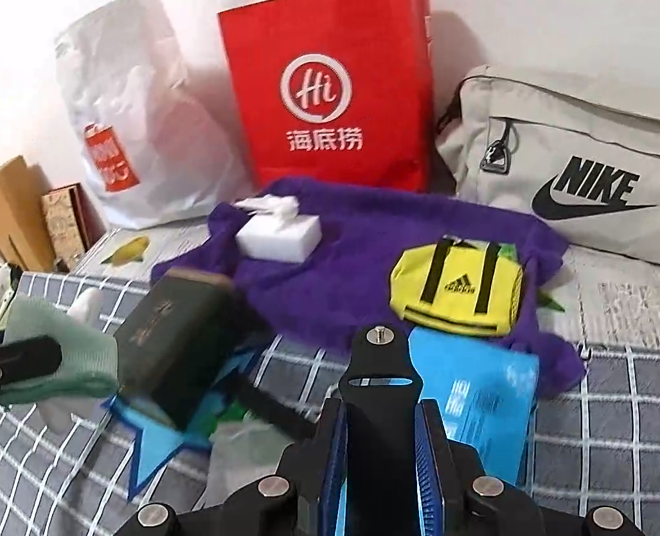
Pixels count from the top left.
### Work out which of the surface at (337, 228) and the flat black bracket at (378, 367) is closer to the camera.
The flat black bracket at (378, 367)

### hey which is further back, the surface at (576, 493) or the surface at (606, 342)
The surface at (606, 342)

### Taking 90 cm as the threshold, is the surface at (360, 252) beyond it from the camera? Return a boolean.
False

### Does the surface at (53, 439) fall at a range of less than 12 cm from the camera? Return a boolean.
False

